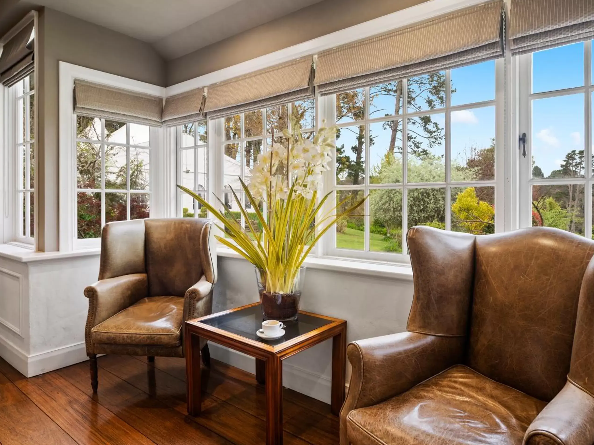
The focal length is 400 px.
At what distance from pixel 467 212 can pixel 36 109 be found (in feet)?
9.44

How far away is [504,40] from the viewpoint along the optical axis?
1.76m

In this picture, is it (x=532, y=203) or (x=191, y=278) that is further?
(x=191, y=278)

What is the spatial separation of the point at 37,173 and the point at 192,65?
1402mm

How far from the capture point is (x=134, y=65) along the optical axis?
128 inches

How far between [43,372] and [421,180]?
2.68 meters

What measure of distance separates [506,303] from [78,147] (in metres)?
3.06

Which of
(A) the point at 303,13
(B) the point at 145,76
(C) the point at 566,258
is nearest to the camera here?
(C) the point at 566,258

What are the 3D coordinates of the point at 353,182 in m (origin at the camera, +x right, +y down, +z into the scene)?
(0.34, -0.24, 2.38)

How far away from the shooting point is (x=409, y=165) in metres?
2.15

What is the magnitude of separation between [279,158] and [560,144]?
125cm

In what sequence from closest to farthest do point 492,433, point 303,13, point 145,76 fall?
point 492,433, point 303,13, point 145,76

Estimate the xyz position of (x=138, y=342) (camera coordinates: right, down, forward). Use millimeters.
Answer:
(-870, 658, 2195)

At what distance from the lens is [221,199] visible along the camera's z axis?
312cm

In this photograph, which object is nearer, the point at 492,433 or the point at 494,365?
the point at 492,433

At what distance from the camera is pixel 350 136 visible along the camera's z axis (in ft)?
7.84

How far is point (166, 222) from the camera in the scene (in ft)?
9.43

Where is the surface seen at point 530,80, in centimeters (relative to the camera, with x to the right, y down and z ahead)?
(107, -65, 179)

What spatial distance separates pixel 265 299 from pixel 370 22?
1579mm

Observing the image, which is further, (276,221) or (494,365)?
(276,221)

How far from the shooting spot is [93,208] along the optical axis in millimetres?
3156

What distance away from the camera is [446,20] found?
73.8 inches

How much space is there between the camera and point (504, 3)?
1759 millimetres
